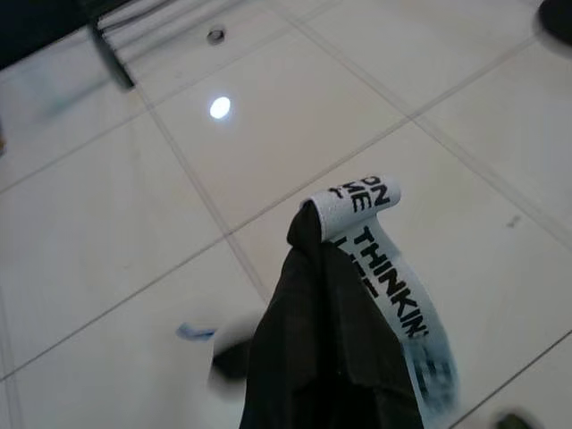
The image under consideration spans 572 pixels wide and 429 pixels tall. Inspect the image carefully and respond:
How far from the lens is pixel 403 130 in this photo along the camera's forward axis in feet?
2.971

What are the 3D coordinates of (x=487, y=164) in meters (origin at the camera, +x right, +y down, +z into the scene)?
(0.451, -0.113, 0.826)

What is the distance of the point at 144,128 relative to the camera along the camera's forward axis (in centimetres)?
109.2

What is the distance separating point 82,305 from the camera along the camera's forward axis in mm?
866

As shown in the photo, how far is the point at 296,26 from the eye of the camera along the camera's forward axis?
1.173 meters

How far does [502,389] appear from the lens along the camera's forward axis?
615 millimetres

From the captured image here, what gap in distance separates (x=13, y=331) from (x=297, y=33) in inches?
44.97

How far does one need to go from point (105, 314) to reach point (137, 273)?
0.114m

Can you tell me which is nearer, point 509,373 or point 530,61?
point 509,373

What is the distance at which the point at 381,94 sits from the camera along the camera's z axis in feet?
3.185

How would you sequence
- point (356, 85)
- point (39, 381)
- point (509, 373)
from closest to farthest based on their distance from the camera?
point (509, 373) < point (39, 381) < point (356, 85)

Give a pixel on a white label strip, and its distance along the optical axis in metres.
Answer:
(385, 268), 0.121 metres

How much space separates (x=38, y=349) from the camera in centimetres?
84.3

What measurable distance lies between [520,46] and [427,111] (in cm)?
32.0

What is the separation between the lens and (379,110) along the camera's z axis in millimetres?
948

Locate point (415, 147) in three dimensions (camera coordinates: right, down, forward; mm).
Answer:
(303, -163, 879)

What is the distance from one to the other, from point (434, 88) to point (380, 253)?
959mm

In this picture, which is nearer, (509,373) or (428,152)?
(509,373)
